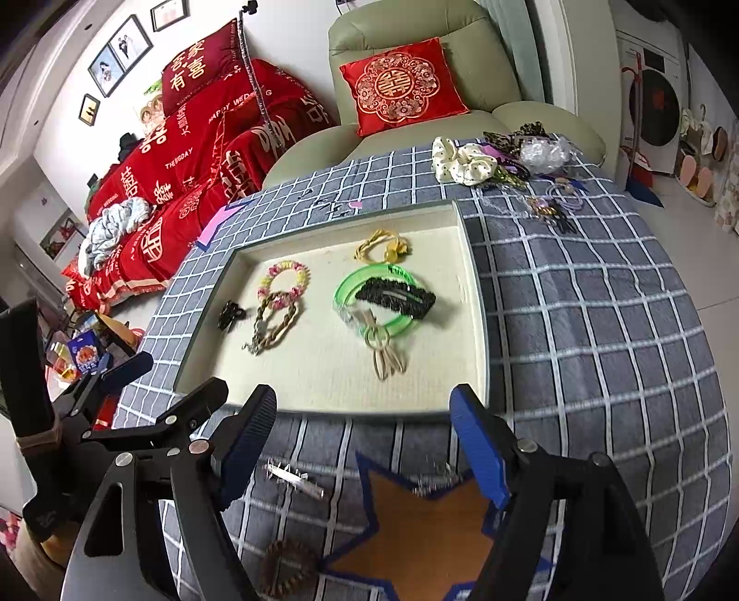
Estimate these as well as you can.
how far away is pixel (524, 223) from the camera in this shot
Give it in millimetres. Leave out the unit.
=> 255
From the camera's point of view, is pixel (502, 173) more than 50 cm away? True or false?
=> false
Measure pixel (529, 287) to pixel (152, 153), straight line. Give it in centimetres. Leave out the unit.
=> 221.9
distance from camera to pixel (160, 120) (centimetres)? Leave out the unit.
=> 120.2
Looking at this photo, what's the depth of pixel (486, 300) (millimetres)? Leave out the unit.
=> 224
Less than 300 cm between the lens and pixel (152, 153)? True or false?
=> true
